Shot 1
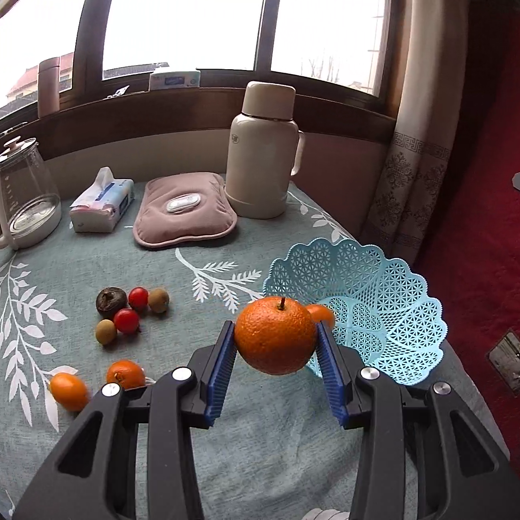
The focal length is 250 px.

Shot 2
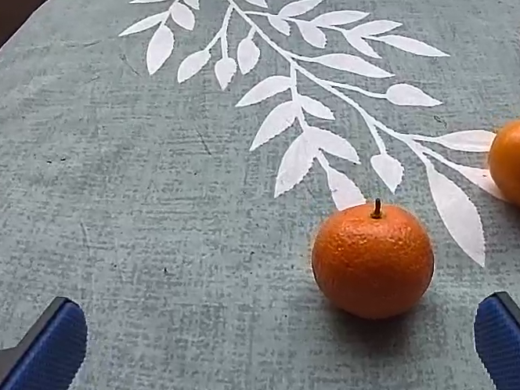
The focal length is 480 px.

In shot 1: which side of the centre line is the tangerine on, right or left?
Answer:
Left.
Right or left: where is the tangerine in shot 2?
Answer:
Right.
